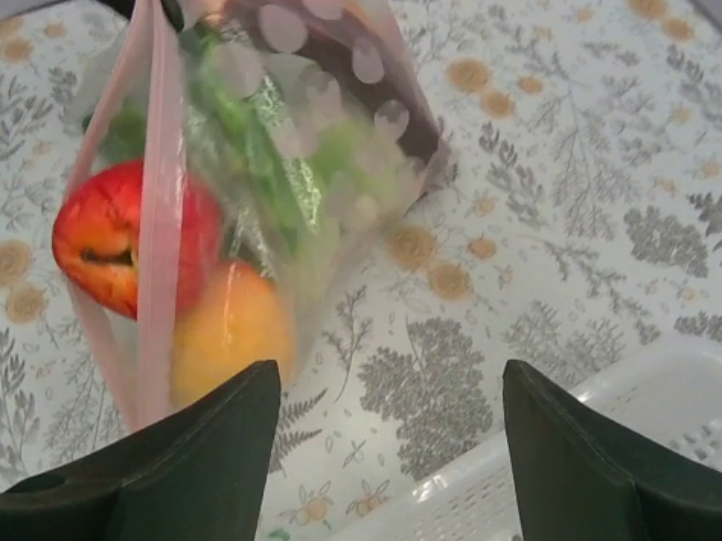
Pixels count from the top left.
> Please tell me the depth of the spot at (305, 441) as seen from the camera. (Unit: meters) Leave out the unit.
0.392
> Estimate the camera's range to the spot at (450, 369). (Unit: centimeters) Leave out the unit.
41.1
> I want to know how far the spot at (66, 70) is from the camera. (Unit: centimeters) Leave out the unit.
54.8
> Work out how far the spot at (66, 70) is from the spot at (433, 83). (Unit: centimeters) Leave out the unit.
32.4
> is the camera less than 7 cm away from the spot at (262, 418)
Nope
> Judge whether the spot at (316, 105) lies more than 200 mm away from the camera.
Yep
